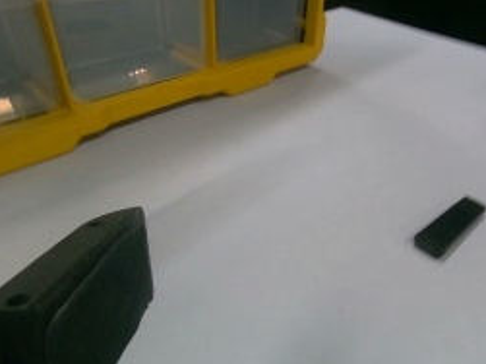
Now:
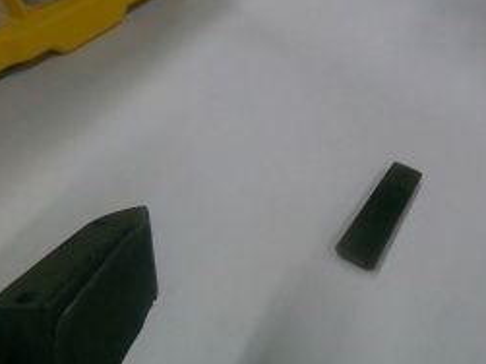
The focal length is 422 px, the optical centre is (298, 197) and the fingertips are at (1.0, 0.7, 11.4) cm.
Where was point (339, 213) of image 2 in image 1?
[419, 221]
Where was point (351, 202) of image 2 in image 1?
[428, 216]
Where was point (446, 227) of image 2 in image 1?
out of view
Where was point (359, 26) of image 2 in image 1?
[449, 110]
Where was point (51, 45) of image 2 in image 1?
[222, 89]
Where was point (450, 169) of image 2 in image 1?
out of view
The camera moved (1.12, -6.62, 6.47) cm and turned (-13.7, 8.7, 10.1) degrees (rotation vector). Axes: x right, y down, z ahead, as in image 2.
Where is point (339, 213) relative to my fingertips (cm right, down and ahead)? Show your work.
In image 1: (419, 221)
Lens distortion: small
Corrected for the turn = (419, 221) rotated by (13.7, -8.7, -10.1) degrees = (347, 104)
Disparity in y = 104 - 213 = -109 px
Pixels from centre = 104 - 197 = -93 px
Depth = (focal length * move down - pixels from centre * move ahead) / disparity = (422 * (-6.62) - (-93) * 6.47) / (-109) = (-2793.64 - (-601.71)) / (-109) = -2191.93 / (-109) = 20.1 cm
Right of the camera = (x - centre x) * depth / focal length = (339 - 298) * 20.1 / 422 = 2.0 cm
Down from the camera = (y - centre y) * depth / focal length = (213 - 197) * 20.1 / 422 = 0.8 cm
Offset = (right, down, depth) - fingertips = (2.0, 0.8, 20.1) - (1.0, 0.7, 11.4) = (1.0, 0.1, 8.7) cm
Between the fingers? no
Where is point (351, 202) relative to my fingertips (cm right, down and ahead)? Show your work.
In image 1: (428, 216)
Lens distortion: small
Corrected for the turn = (428, 216) rotated by (13.7, -8.7, -10.1) degrees = (355, 98)
Disparity in y = 98 - 202 = -104 px
Pixels from centre = 98 - 197 = -99 px
Depth = (focal length * move down - pixels from centre * move ahead) / disparity = (422 * (-6.62) - (-99) * 6.47) / (-104) = (-2793.64 - (-640.53)) / (-104) = -2153.11 / (-104) = 20.7 cm
Right of the camera = (x - centre x) * depth / focal length = (351 - 298) * 20.7 / 422 = 2.6 cm
Down from the camera = (y - centre y) * depth / focal length = (202 - 197) * 20.7 / 422 = 0.2 cm
Offset = (right, down, depth) - fingertips = (2.6, 0.2, 20.7) - (1.0, 0.7, 11.4) = (1.6, -0.5, 9.3) cm
Between the fingers? no
